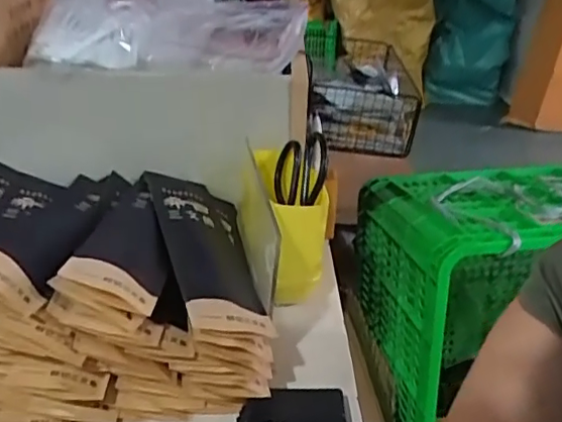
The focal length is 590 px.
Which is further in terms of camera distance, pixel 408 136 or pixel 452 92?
pixel 452 92

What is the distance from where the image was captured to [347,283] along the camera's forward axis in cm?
100.1

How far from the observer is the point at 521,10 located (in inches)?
87.21

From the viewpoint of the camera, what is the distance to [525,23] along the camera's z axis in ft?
7.211

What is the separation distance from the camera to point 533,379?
36.1 centimetres

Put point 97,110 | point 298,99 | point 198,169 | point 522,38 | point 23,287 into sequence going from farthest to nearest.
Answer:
point 522,38
point 198,169
point 97,110
point 298,99
point 23,287

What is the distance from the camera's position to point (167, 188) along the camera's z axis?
62.4 centimetres

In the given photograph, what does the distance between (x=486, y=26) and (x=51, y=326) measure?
2.293 m

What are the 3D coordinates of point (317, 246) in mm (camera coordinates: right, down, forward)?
(34, 34, 560)

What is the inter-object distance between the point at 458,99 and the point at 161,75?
6.460ft

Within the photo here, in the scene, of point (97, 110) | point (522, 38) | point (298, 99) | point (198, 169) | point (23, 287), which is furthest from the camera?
point (522, 38)

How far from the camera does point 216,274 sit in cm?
58.1

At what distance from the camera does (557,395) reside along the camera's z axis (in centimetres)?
35.0

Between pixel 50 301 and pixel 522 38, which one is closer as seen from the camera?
pixel 50 301

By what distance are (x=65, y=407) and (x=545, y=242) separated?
559 millimetres

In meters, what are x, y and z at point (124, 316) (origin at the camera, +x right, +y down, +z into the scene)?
(-0.116, 0.078, 0.439)

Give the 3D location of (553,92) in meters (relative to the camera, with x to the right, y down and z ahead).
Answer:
(1.039, -0.452, 2.259)

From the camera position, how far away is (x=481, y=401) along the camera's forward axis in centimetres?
37.0

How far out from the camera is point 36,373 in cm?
45.3

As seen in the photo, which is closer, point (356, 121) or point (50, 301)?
point (50, 301)

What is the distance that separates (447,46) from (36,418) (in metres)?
2.148

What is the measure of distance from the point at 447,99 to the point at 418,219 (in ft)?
5.407

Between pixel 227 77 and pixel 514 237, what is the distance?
0.385m
